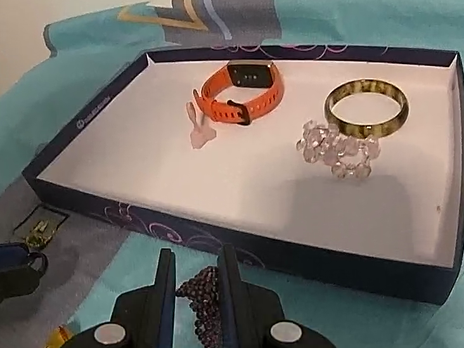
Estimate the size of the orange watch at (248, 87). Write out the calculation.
Physical span ~ 7.0 cm
Edge pixels: (204, 114), (278, 70)
Span in the image = sqrt((278 - 204)**2 + (114 - 70)**2) = 86 px
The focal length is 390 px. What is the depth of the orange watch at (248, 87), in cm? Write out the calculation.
Depth = focal length * physical span / span in the image = 390 * 7.0 / 86 = 31.7 cm
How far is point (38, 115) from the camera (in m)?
0.44
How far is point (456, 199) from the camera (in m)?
0.18
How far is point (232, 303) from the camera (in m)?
0.09
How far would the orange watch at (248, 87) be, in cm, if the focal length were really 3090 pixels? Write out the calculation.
Depth = focal length * physical span / span in the image = 3090 * 7.0 / 86 = 251.5 cm
